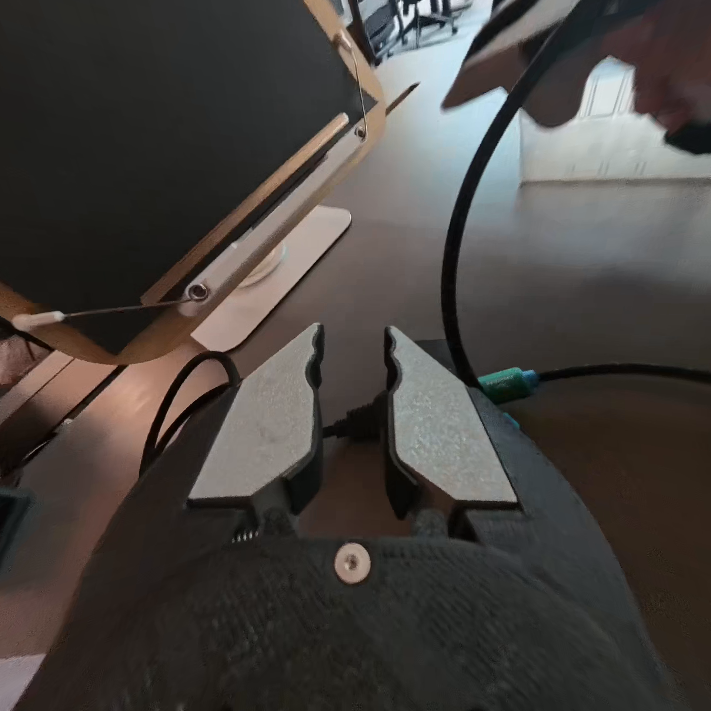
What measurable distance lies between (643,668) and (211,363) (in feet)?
1.045

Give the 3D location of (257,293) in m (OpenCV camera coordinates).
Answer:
(-0.109, -0.069, 0.331)

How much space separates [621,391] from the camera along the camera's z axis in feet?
0.550

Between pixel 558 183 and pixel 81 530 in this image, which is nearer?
pixel 81 530

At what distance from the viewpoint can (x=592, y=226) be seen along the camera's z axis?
0.234 metres

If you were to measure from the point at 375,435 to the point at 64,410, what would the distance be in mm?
372

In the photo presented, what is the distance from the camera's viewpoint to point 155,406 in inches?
11.51

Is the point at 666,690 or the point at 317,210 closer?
the point at 666,690

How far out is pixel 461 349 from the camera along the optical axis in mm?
154

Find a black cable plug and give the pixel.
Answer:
(361, 419)

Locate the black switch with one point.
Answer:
(434,348)

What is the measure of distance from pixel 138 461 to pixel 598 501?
12.97 inches

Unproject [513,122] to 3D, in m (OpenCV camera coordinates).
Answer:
(0.185, -0.273, 0.349)

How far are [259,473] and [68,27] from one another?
27.9cm

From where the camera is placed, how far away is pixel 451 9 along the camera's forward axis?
310.4 centimetres

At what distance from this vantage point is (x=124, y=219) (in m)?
0.183

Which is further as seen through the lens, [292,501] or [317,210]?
[317,210]

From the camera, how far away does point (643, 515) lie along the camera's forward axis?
0.138 metres

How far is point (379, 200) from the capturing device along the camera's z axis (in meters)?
0.356
